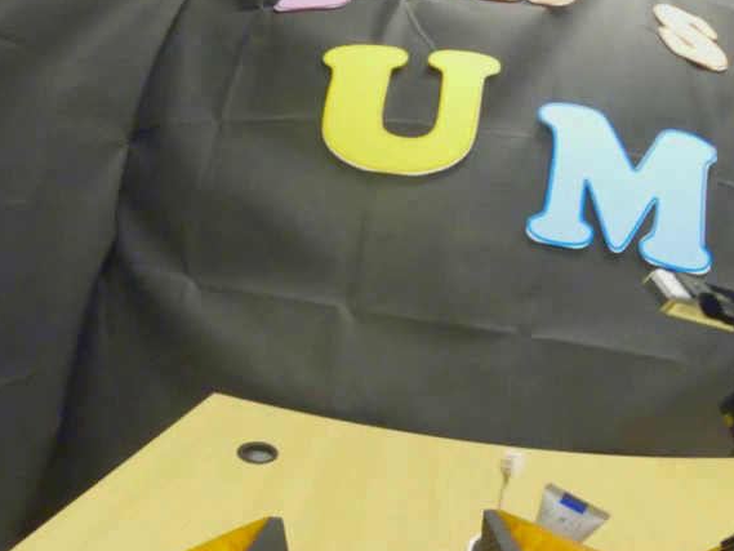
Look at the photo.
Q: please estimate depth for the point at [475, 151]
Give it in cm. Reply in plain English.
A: The camera sees the point at [475, 151] at a depth of 77.1 cm.
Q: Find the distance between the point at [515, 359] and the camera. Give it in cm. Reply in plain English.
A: The point at [515, 359] has a depth from the camera of 73.5 cm.
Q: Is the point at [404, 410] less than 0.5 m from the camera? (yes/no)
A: no
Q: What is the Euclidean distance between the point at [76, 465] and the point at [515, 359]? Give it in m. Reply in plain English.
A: The real-world distance between the point at [76, 465] and the point at [515, 359] is approximately 1.070 m.
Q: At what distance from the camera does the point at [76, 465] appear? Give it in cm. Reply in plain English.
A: The point at [76, 465] has a depth from the camera of 73.4 cm.
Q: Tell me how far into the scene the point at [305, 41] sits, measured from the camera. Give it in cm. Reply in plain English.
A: From the lens, the point at [305, 41] is about 83.2 cm away.
